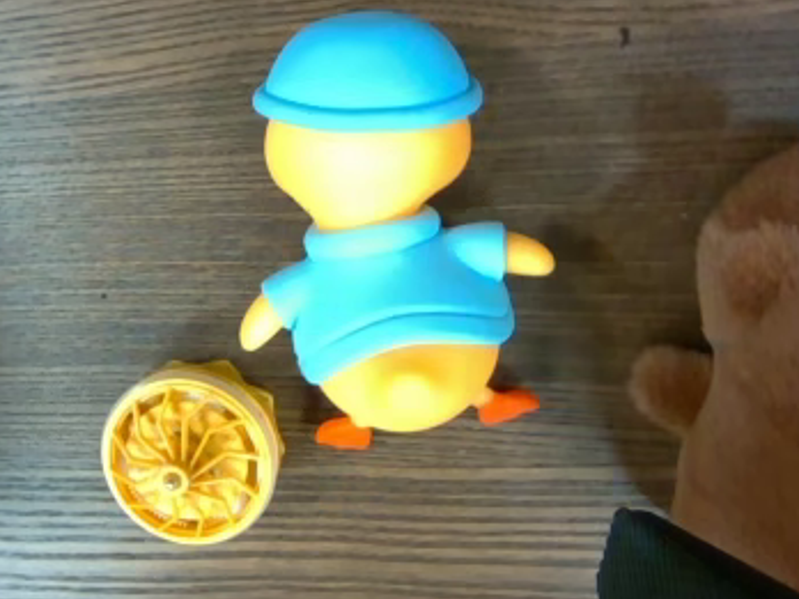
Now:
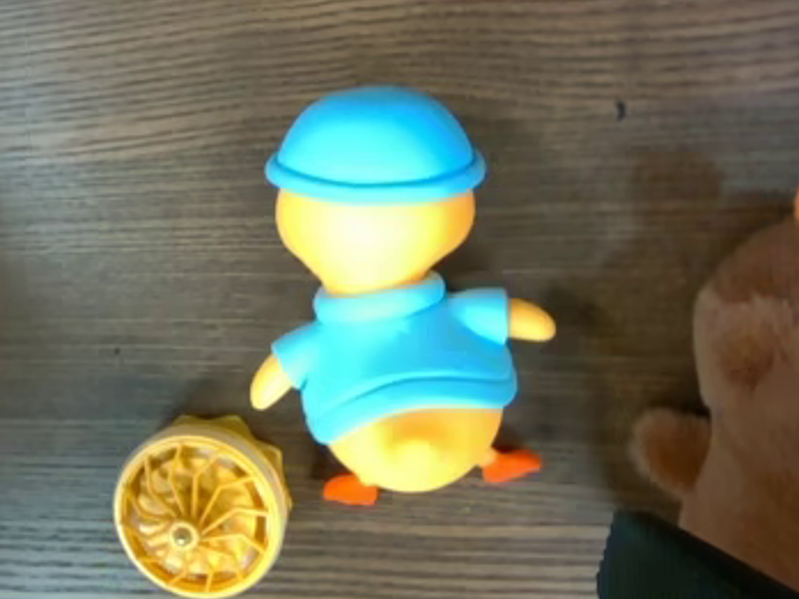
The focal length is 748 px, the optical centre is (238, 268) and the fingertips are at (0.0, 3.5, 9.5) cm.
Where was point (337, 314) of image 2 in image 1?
[328, 249]
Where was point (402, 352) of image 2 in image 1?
[396, 287]
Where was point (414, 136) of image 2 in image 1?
[407, 61]
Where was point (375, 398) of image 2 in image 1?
[367, 334]
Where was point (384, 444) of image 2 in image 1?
[377, 381]
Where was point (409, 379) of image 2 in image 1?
[403, 315]
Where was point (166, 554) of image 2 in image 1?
[156, 500]
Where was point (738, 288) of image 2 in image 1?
[745, 215]
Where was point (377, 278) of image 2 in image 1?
[369, 211]
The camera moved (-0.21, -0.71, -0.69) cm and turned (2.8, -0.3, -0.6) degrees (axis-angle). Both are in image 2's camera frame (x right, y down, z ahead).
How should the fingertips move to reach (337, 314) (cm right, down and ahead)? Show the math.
In image 1: (328, 249)
Lens distortion: small
Corrected for the turn = (328, 249) rotated by (-2.8, 0.3, 0.6) degrees = (332, 287)
Parallax in y = 287 − 314 = -27 px
Pixels from centre = 287 − 268 = 19 px
Depth = (focal length × move down − pixels from centre × move ahead) / parallax = (748 × (-0.71) − 19 × (-0.69)) / (-27) = (-531.08 − (-13.11)) / (-27) = -517.97 / (-27) = 19.2 cm
Right of the camera = (x − centre x) × depth / focal length = (337 − 238) × 19.2 / 748 = 2.5 cm
Down from the camera = (y − centre y) × depth / focal length = (314 − 268) × 19.2 / 748 = 1.2 cm
Offset = (right, down, depth) − fingertips = (2.5, 1.2, 19.2) − (0.0, 3.5, 9.5) = (2.5, -2.3, 9.7) cm
Between the fingers? no
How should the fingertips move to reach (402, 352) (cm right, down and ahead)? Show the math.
In image 1: (396, 287)
Lens distortion: small
Corrected for the turn = (396, 287) rotated by (-2.8, 0.3, 0.6) degrees = (400, 325)
Parallax in y = 325 − 352 = -27 px
Pixels from centre = 325 − 268 = 57 px
Depth = (focal length × move down − pixels from centre × move ahead) / parallax = (748 × (-0.71) − 57 × (-0.69)) / (-27) = (-531.08 − (-39.33)) / (-27) = -491.75 / (-27) = 18.2 cm
Right of the camera = (x − centre x) × depth / focal length = (402 − 238) × 18.2 / 748 = 4.0 cm
Down from the camera = (y − centre y) × depth / focal length = (352 − 268) × 18.2 / 748 = 2.0 cm
Offset = (right, down, depth) − fingertips = (4.0, 2.0, 18.2) − (0.0, 3.5, 9.5) = (4.0, -1.5, 8.7) cm
Between the fingers? no
